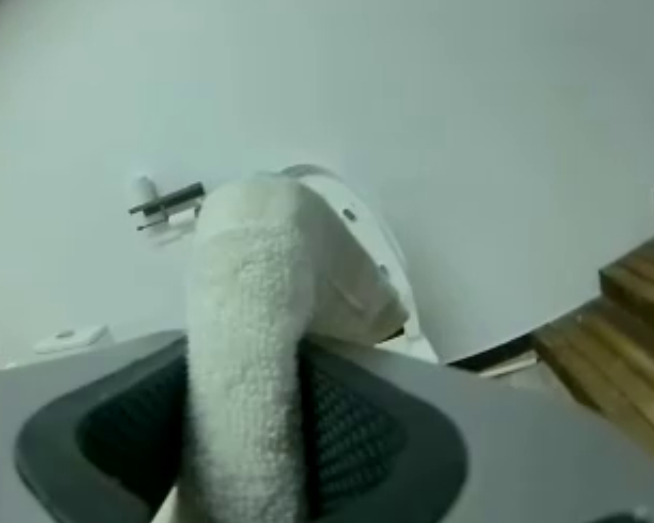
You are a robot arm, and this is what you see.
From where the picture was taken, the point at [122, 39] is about 35 inches away.
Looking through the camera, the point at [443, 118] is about 40 inches away.
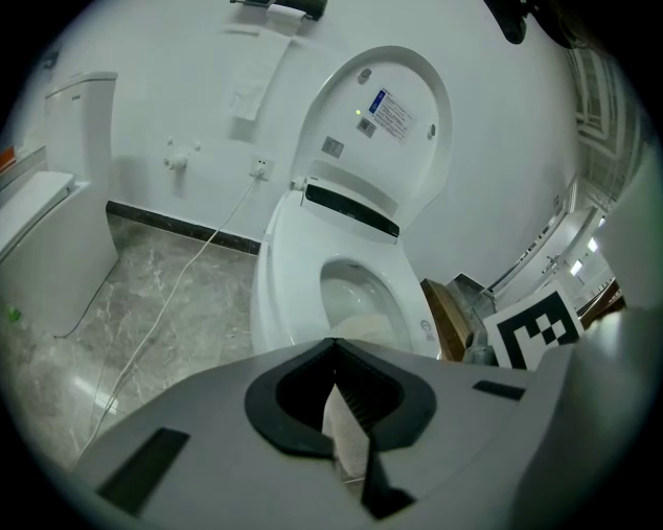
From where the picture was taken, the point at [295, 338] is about 7 inches away.
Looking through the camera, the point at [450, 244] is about 37 inches away.
